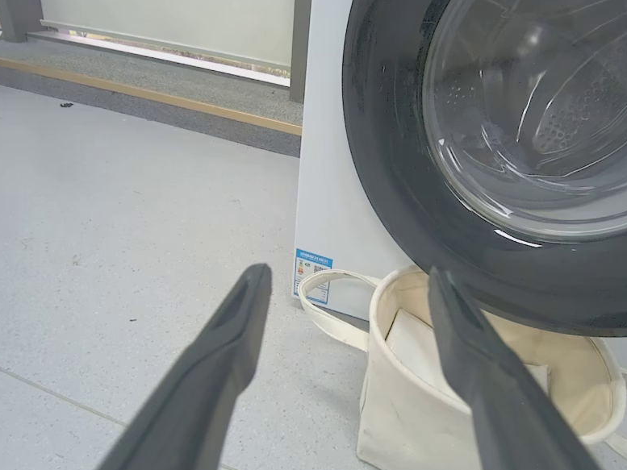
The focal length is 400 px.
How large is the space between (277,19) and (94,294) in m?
1.12

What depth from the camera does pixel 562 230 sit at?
0.47m

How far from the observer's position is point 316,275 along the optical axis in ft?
1.91

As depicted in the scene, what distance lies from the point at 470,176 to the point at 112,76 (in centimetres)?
152.5

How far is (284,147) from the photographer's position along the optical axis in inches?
55.51

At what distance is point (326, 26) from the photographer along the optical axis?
0.47m

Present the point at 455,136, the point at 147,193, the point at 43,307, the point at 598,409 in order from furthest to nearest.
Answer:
the point at 147,193, the point at 43,307, the point at 455,136, the point at 598,409

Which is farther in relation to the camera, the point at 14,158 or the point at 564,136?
the point at 14,158

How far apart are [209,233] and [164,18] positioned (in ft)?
3.62

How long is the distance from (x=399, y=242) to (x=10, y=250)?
0.85m

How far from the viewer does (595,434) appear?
0.35 m

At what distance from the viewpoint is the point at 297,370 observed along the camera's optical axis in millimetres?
673

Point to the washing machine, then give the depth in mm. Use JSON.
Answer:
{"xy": [332, 195], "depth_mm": 607}

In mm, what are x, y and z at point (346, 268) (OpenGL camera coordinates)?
(58, -59, -675)

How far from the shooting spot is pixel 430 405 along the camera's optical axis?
394mm

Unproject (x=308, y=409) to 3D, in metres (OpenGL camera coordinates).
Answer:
(-0.006, -0.268, -0.610)

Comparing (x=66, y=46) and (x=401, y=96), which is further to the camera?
(x=66, y=46)

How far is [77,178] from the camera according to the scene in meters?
1.20
